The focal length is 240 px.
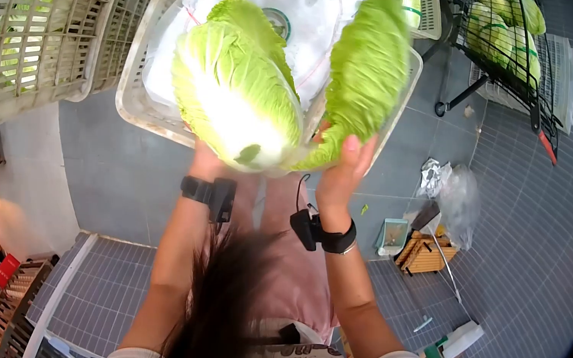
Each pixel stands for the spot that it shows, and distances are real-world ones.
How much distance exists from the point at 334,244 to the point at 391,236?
169.6 cm

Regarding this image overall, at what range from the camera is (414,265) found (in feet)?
5.731

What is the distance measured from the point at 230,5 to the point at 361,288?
49.1 centimetres

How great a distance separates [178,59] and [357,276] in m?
0.399

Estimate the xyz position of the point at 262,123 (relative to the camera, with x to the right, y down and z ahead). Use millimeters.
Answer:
(-25, -59, 246)

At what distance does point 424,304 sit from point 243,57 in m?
2.018

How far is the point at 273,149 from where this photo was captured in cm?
26.9

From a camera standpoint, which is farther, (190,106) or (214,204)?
(214,204)

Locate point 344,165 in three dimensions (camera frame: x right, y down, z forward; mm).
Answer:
(62, -14, 245)

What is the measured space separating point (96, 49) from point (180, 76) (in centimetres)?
31.3

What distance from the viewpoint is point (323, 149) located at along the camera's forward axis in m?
0.244

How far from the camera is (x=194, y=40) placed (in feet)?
0.718

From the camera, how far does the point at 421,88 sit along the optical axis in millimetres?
1283

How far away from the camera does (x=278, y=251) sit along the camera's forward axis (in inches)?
20.46

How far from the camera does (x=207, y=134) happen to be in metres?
0.274

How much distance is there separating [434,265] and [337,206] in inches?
83.12

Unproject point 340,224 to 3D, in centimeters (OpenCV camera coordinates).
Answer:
(7.3, 6.1, 30.6)

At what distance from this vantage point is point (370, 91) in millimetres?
178

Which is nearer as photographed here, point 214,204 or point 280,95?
point 280,95

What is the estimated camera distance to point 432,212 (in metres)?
1.578
